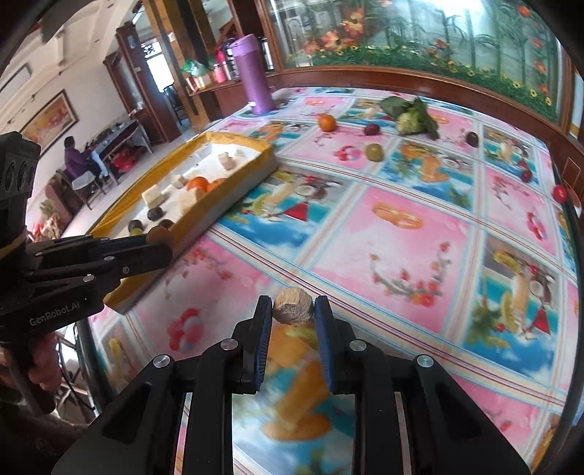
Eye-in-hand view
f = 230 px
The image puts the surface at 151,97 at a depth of 251.4 cm.
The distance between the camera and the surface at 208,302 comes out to 19.2 cm.
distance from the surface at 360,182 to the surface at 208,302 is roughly 20.9 cm
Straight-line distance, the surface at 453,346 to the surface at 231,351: 15.3 cm.
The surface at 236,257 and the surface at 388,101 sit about 38.9 cm from each other.
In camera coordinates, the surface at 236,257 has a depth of 22.0 cm.
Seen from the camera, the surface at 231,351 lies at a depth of 7.9 cm.
